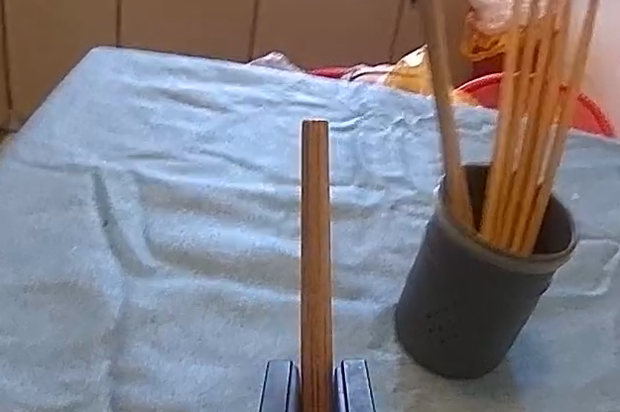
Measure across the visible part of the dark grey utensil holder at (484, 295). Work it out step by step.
True span ≈ 7.1 cm
Edges: (416, 255), (538, 300)
Span in the image = sqrt((538 - 416)^2 + (300 - 255)^2) = 130 px
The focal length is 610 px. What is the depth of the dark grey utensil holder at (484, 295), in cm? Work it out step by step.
Depth = focal length * true span / span in the image = 610 * 7.1 / 130 = 33.3 cm
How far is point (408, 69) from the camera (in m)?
0.930
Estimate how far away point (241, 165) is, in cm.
48.1
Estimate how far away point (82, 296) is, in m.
0.342
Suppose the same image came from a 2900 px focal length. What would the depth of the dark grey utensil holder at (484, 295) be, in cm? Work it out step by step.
Depth = focal length * true span / span in the image = 2900 * 7.1 / 130 = 158.4 cm
